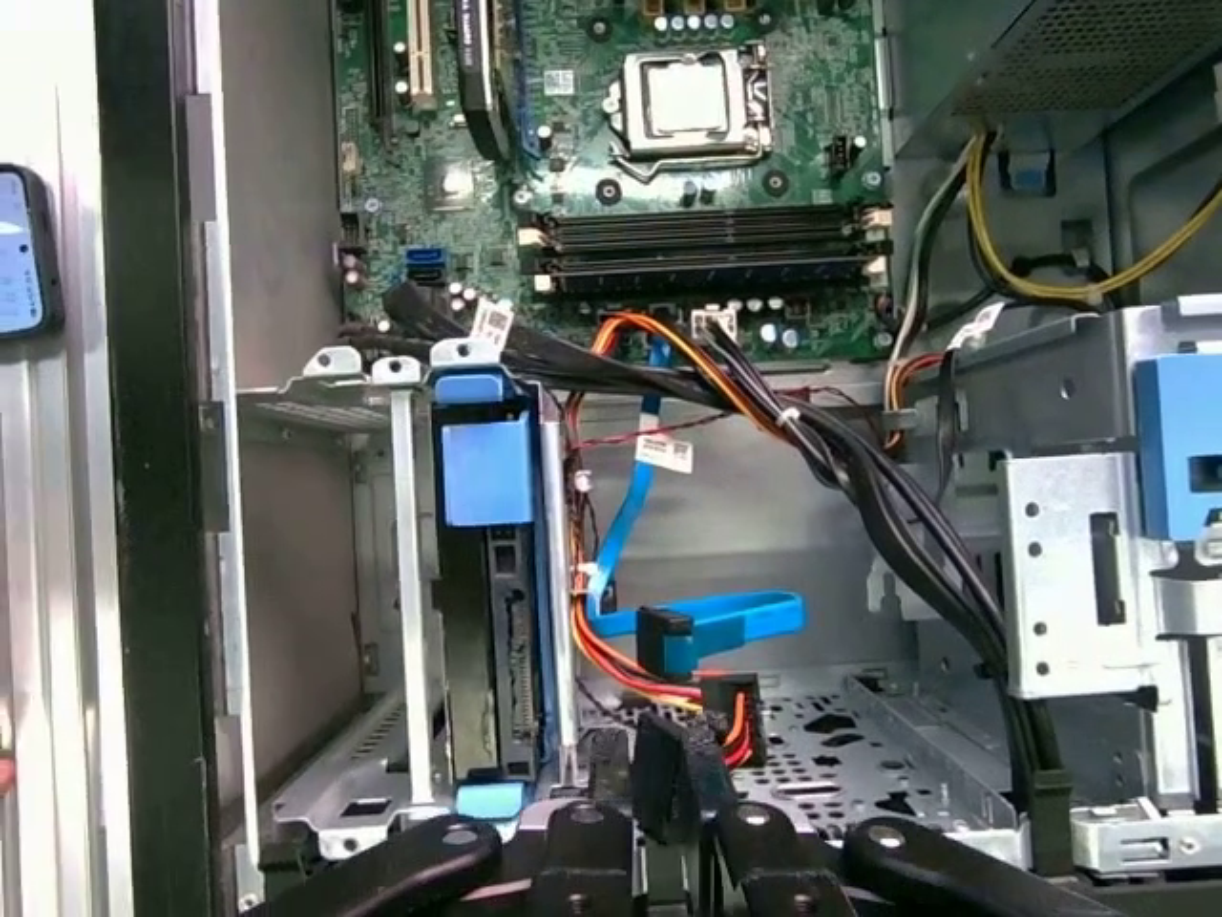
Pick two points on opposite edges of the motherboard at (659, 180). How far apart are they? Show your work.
Actual span ≈ 24.2 cm
Endpoints: (340, 180), (886, 180)
Span in pixels = 886 - 340 = 546 px
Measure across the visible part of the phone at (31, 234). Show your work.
Actual span ≈ 7.4 cm
Endpoints: (31, 172), (31, 335)
Span in pixels = 335 - 172 = 163 px
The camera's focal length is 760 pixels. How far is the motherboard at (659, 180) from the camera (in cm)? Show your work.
Distance from the camera = focal length · actual span / span in pixels = 760 · 24.2 / 546 = 33.7 cm
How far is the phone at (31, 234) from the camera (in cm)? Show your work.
Distance from the camera = focal length · actual span / span in pixels = 760 · 7.4 / 163 = 34.5 cm
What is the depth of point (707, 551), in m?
0.351
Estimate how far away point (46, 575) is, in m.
0.349
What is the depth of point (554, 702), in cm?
20.4
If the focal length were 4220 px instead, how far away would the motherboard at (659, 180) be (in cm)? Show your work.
Distance from the camera = focal length · actual span / span in pixels = 4220 · 24.2 / 546 = 187.0 cm
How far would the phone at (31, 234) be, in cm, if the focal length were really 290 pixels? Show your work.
Distance from the camera = focal length · actual span / span in pixels = 290 · 7.4 / 163 = 13.2 cm
